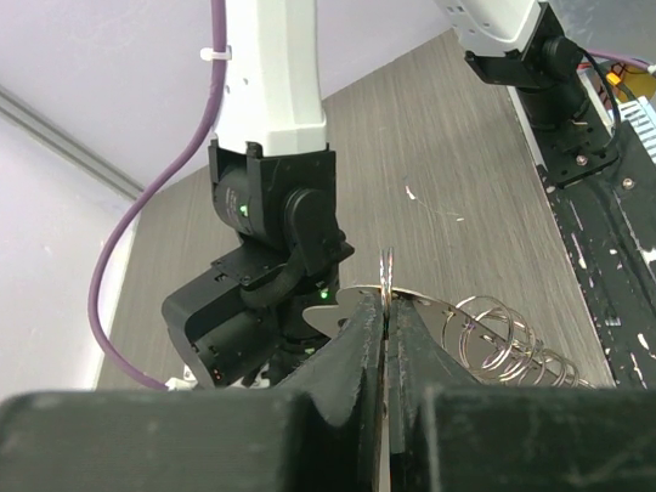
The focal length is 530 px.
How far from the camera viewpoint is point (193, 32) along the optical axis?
0.820 metres

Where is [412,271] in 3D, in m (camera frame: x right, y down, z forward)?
(0.095, 0.029, 0.581)

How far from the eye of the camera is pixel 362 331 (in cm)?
11.2

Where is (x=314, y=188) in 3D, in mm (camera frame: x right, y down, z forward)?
(-8, -36, 331)

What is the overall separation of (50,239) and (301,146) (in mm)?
735

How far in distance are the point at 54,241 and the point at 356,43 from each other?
0.590m

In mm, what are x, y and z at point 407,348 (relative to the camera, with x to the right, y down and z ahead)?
(16, 20, 101)

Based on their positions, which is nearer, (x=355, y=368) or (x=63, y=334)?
(x=355, y=368)

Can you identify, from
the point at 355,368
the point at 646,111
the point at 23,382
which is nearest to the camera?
the point at 355,368

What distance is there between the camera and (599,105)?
540mm

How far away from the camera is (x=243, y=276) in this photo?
342 millimetres

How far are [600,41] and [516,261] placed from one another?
0.299 m

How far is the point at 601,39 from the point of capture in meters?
0.581

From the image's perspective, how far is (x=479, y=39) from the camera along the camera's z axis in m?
0.453

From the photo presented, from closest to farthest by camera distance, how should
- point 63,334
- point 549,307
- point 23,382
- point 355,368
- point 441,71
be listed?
point 355,368
point 549,307
point 441,71
point 23,382
point 63,334

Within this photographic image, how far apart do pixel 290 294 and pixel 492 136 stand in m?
0.375

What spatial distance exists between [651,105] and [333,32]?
48.1cm

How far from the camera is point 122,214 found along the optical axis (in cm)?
105.9

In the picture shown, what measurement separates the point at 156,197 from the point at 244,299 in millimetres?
774

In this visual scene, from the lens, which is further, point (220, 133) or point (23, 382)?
point (23, 382)

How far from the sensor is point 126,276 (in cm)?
96.1

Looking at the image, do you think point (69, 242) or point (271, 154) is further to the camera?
point (69, 242)

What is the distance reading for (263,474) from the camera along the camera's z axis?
0.033m
